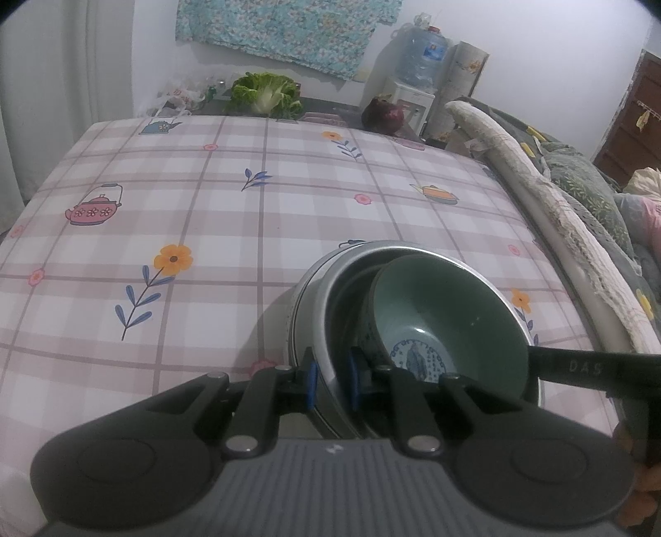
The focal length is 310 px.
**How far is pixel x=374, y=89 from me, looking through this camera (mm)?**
1797

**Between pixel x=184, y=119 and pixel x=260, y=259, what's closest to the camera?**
pixel x=260, y=259

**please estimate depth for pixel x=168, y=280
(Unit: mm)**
228

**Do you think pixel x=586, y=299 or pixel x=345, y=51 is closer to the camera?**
pixel x=586, y=299

